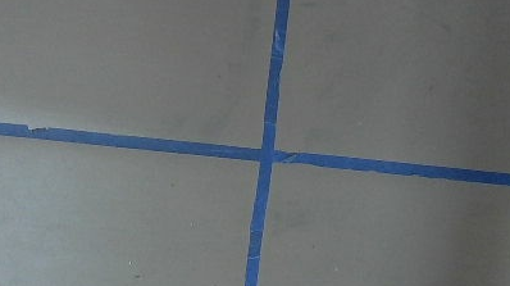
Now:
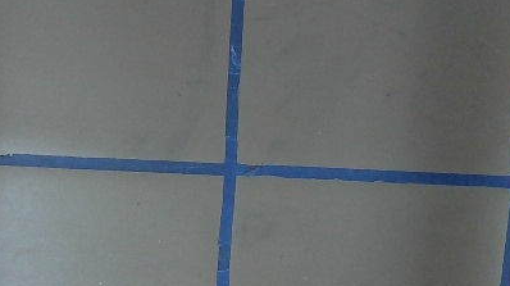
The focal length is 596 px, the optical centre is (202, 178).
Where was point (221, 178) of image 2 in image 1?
[256, 164]
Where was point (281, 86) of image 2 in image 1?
[323, 74]
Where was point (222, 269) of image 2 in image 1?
[252, 256]
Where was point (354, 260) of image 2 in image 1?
[385, 254]
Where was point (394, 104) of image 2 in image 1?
[435, 98]
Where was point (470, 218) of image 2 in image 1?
[504, 217]
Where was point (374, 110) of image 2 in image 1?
[415, 104]
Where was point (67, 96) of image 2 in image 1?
[107, 73]
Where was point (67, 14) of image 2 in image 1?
out of view
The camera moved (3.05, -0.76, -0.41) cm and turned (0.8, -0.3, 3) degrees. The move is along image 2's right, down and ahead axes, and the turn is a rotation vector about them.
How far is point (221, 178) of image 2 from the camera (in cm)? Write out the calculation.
Same point in image 1: (256, 164)
Lens distortion: small
Corrected for the turn = (256, 164) rotated by (-0.8, 0.3, -3) degrees = (259, 169)
Shift in x = 259 − 221 = 38 px
Pixels from centre = 259 − 202 = 57 px
Depth = (focal length × move right − pixels from centre × move ahead) / shift = (596 × 3.05 − 57 × (-0.41)) / 38 = (1817.8 − (-23.37)) / 38 = 1841.17 / 38 = 48.5 cm
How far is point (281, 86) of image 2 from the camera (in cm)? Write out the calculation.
Same point in image 1: (323, 74)
Lens distortion: small
Corrected for the turn = (323, 74) rotated by (-0.8, 0.3, -3) degrees = (321, 76)
Shift in x = 321 − 281 = 40 px
Pixels from centre = 321 − 202 = 119 px
Depth = (focal length × move right − pixels from centre × move ahead) / shift = (596 × 3.05 − 119 × (-0.41)) / 40 = (1817.8 − (-48.79)) / 40 = 1866.59 / 40 = 46.7 cm
